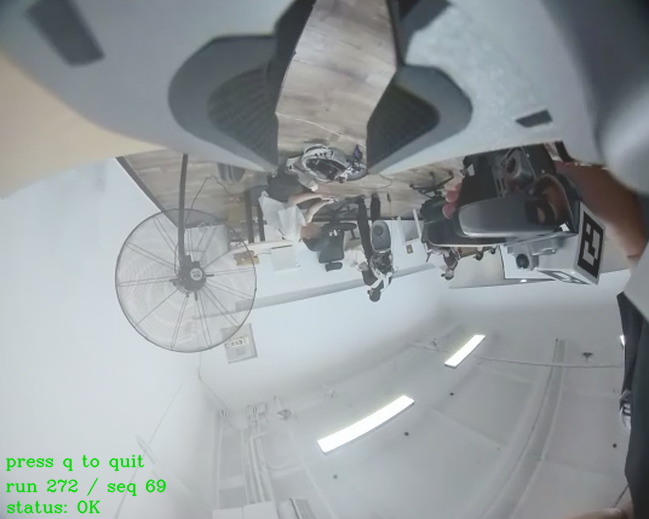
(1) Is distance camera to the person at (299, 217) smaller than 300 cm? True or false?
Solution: true
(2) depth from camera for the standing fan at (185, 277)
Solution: 83 cm
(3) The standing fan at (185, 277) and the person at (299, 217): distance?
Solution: 119 cm
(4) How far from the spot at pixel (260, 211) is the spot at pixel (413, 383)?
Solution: 387 cm
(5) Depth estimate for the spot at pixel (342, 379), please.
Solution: 314 cm
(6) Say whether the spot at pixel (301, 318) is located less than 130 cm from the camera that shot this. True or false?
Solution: false
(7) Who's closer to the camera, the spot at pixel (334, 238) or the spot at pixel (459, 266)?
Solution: the spot at pixel (334, 238)
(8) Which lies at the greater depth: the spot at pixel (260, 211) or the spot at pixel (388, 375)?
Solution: the spot at pixel (388, 375)
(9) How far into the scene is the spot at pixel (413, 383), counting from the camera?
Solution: 275 cm
